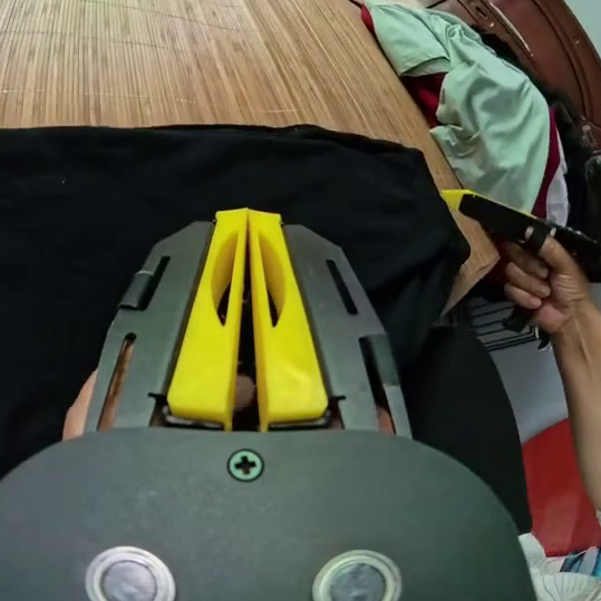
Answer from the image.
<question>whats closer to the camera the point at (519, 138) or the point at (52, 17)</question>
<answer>point at (52, 17)</answer>
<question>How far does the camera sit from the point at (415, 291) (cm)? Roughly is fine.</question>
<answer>27</answer>
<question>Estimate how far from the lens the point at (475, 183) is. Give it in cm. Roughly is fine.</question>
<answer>48</answer>
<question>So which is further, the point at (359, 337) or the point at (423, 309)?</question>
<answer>point at (423, 309)</answer>
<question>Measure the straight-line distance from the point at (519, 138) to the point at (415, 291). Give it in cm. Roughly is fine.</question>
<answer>44</answer>
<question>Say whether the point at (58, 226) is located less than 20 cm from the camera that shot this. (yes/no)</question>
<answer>Yes.</answer>
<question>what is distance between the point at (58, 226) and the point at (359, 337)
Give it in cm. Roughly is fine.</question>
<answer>14</answer>
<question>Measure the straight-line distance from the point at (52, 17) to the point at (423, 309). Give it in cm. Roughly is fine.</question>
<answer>39</answer>
